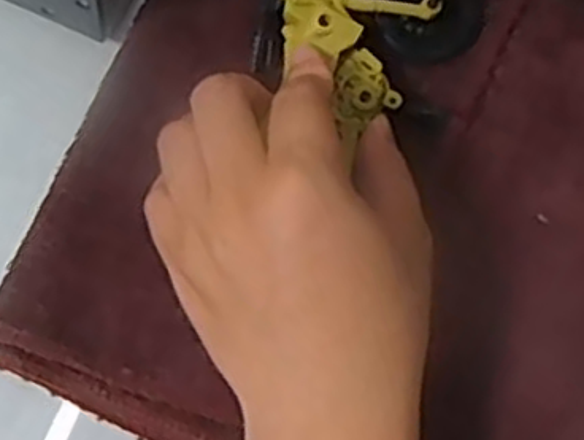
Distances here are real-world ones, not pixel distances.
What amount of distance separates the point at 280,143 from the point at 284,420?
0.081 meters

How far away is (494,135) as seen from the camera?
359mm

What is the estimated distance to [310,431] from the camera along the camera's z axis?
278mm

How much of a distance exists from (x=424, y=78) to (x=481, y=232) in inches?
2.34

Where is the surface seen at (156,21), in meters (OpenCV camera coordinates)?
(-0.049, -0.071, 0.339)

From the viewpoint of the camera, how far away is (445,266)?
1.111ft

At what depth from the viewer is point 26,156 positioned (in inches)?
13.33

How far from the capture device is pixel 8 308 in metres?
0.311

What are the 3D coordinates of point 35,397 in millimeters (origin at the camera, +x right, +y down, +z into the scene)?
(-87, 60, 322)

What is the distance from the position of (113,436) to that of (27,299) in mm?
55

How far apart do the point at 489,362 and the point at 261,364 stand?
0.085 metres

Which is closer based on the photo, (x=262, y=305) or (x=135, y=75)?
(x=262, y=305)

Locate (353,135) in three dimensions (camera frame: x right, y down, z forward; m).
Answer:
(0.021, -0.029, 0.332)

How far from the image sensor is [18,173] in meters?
0.337

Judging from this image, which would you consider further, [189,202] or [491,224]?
[491,224]

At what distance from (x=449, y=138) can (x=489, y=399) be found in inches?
3.68

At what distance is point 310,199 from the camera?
277 millimetres

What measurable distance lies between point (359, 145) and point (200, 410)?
0.104 m

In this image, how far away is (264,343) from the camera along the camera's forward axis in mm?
286

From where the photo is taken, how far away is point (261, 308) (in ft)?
0.933

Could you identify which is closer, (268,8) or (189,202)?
(189,202)
